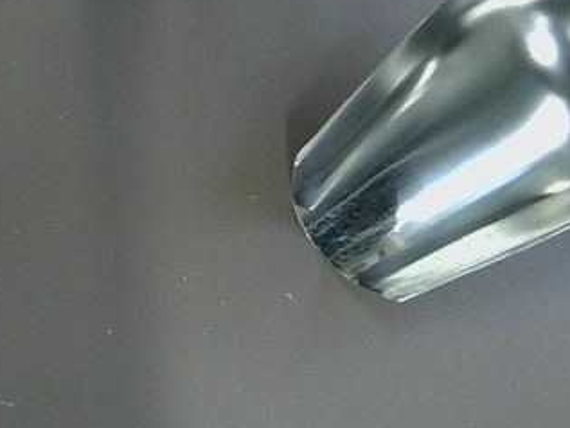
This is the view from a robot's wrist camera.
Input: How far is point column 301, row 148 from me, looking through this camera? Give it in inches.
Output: 13.6 inches.
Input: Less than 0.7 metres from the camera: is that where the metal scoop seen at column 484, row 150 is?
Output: Yes.
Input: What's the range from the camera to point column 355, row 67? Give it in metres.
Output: 0.348 metres.
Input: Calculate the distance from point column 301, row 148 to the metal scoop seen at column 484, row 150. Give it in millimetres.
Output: 73 millimetres.
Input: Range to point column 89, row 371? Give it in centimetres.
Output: 34.3 centimetres.
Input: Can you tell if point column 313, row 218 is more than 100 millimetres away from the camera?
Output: Yes.
